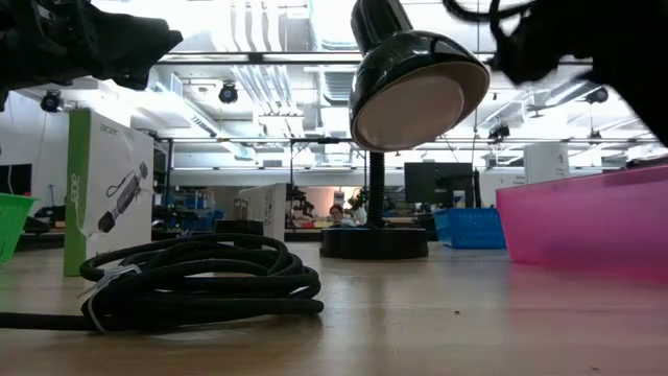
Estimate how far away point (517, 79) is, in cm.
26.1
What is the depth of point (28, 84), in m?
0.366
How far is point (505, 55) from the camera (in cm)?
24.4
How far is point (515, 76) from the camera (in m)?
0.261
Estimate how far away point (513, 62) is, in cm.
25.0
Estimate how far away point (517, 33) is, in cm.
25.2
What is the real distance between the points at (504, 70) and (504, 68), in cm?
0.3
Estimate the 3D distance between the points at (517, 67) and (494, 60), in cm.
2.1
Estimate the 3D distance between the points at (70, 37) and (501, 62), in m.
0.376
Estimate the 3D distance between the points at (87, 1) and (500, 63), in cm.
43.2
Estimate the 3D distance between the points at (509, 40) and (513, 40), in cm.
0.2
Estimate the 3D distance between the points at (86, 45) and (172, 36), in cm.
8.8
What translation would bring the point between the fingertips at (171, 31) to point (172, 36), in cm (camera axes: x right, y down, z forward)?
-0.6, -0.2, 1.4
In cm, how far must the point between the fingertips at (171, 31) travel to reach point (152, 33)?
2.5
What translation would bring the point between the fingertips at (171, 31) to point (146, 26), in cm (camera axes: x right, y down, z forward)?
-1.4, 0.5, -2.3
